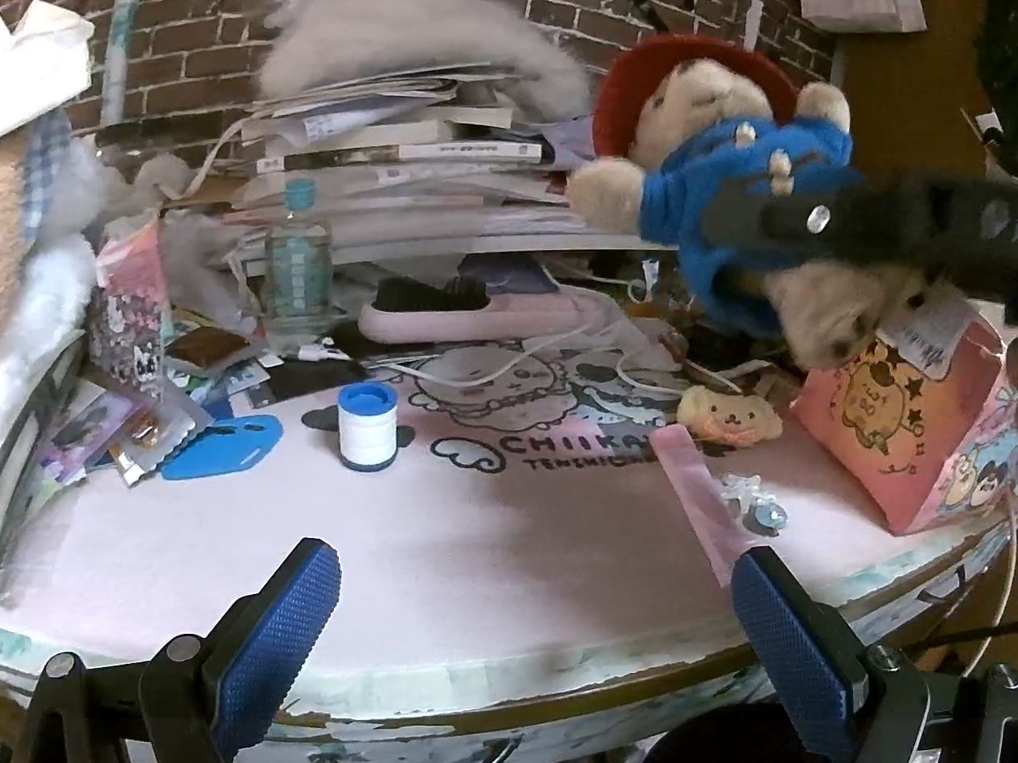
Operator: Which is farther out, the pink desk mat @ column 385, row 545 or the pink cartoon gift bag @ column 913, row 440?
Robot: pink cartoon gift bag
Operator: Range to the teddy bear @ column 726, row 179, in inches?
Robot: 5.4
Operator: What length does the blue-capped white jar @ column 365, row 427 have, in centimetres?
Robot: 4.4
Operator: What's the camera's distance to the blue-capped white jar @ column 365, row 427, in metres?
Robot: 0.222
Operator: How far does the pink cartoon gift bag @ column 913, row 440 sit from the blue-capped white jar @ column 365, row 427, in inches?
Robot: 12.1
